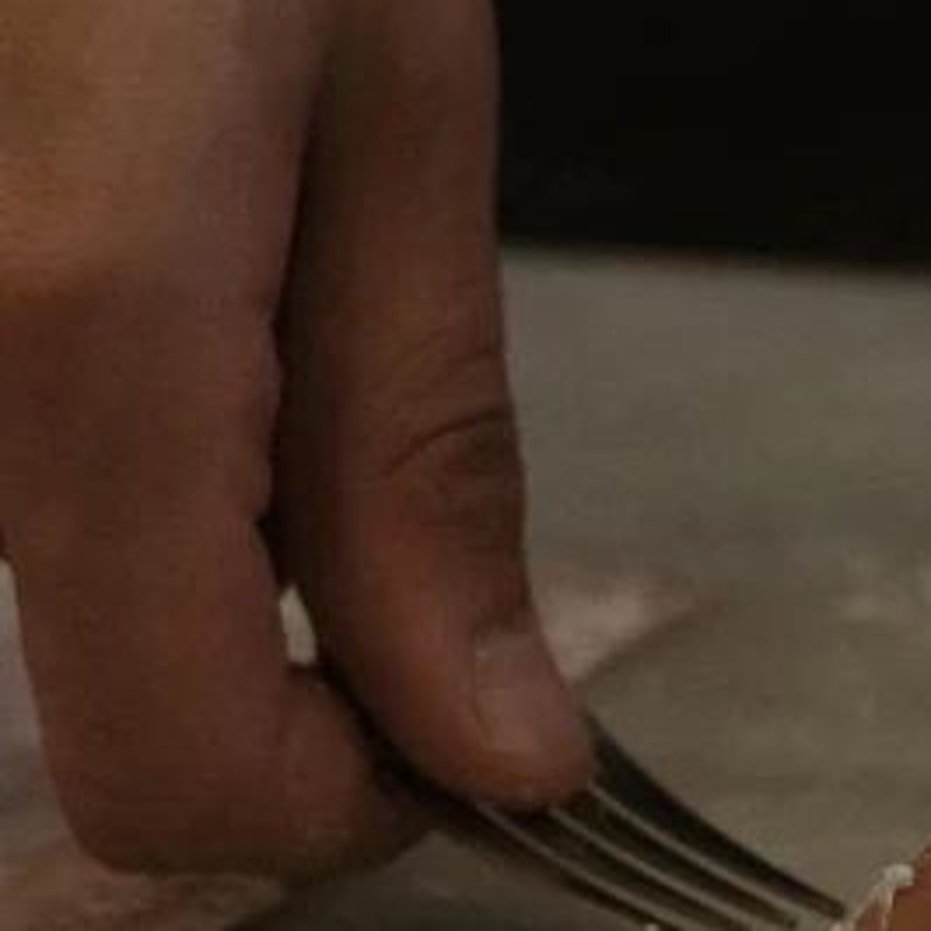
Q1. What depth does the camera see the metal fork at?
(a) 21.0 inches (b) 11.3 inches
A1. a

